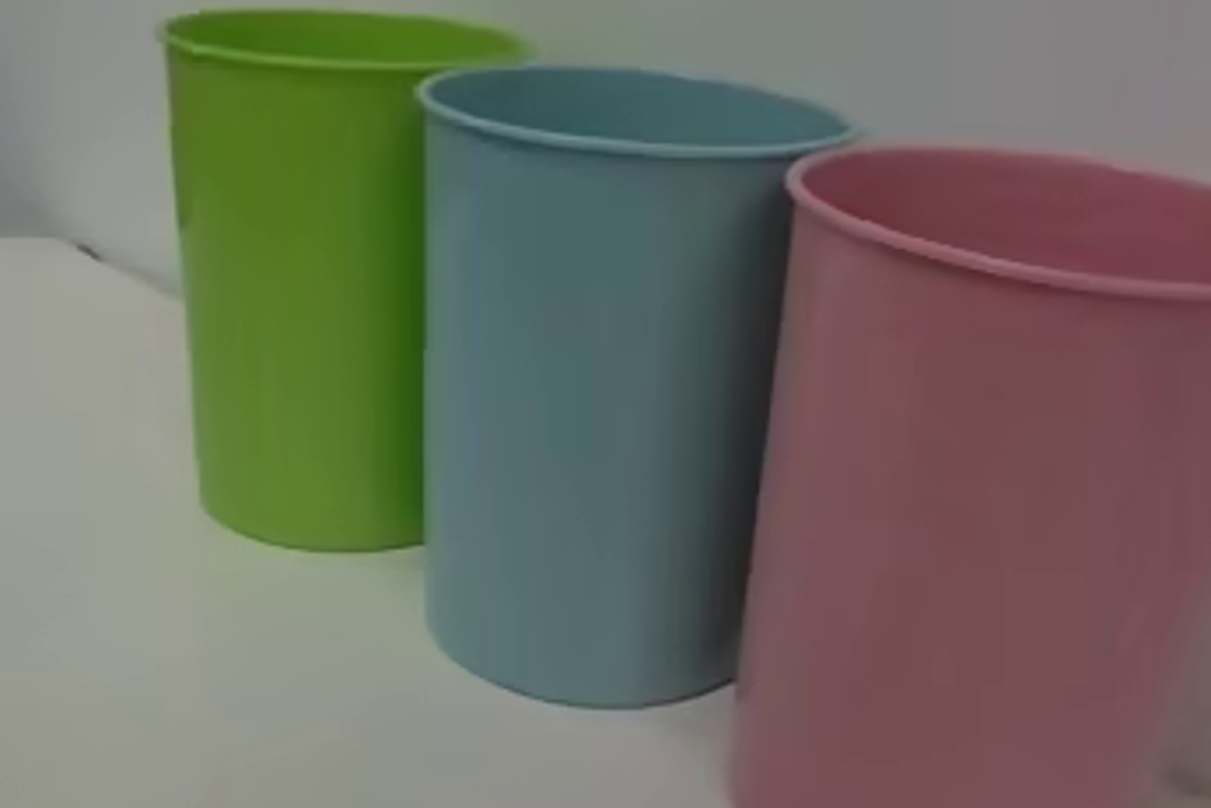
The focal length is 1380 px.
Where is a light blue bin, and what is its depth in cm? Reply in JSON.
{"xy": [603, 306], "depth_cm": 46.7}
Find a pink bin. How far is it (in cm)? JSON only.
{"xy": [1002, 470], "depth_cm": 37.1}
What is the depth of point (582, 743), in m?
0.531
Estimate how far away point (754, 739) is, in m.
0.482
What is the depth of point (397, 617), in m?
0.602
